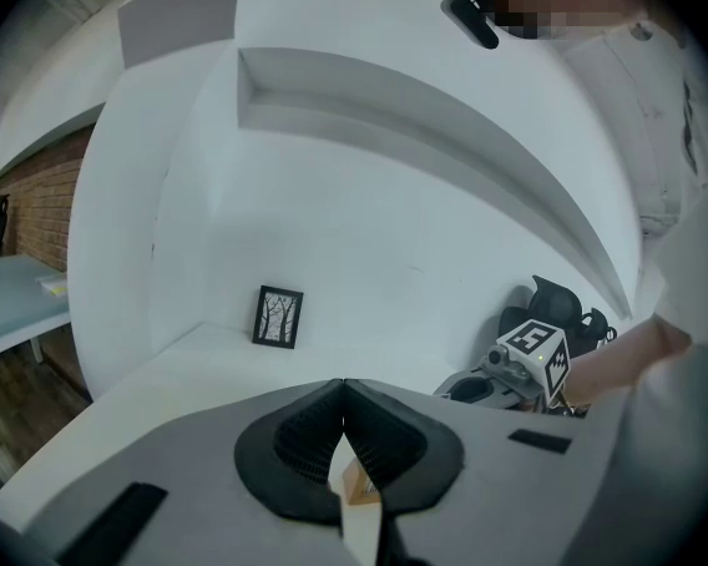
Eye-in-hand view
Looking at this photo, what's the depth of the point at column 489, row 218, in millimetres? 562 mm
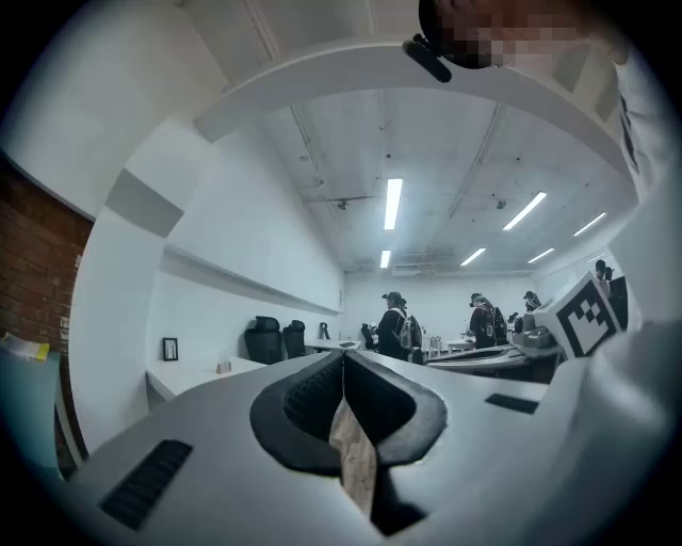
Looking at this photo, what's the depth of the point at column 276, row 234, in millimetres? 1842 mm
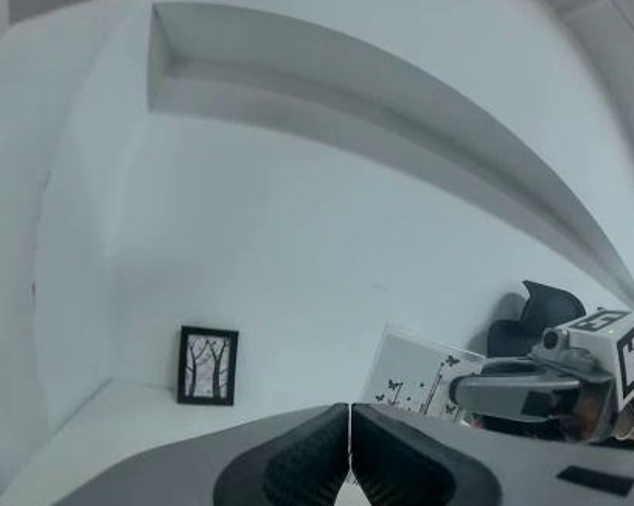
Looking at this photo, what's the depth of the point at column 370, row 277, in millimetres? 517 mm
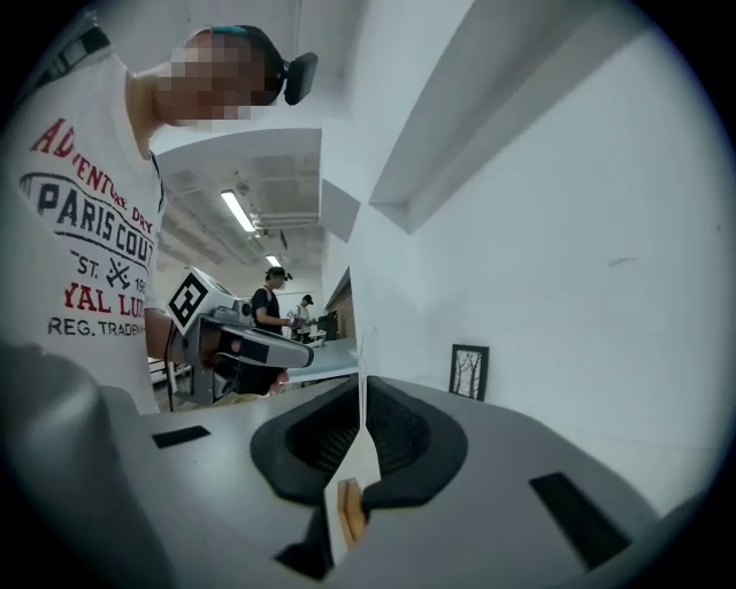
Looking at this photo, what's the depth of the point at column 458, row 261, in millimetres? 454 mm
